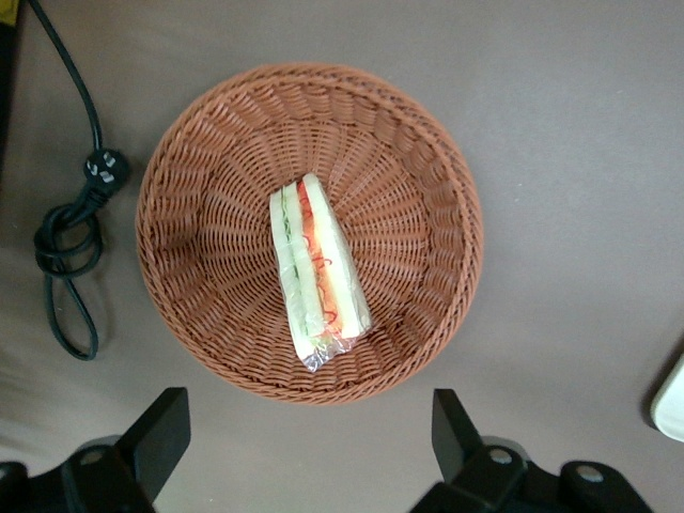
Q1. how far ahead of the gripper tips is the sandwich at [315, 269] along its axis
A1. 152mm

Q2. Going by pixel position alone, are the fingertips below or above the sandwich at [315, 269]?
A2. below

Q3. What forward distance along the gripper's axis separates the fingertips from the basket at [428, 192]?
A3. 213mm

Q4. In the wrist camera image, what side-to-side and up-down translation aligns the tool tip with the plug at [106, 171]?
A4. left: 194mm, up: 97mm

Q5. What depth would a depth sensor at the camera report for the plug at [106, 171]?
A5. 359mm

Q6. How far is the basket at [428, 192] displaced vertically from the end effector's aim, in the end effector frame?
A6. up: 79mm

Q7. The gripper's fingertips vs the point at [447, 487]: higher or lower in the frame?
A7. higher

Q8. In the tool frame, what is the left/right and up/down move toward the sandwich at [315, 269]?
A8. left: 9mm, up: 22mm

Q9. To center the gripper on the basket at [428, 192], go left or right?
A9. right

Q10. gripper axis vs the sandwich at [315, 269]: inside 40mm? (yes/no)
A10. yes

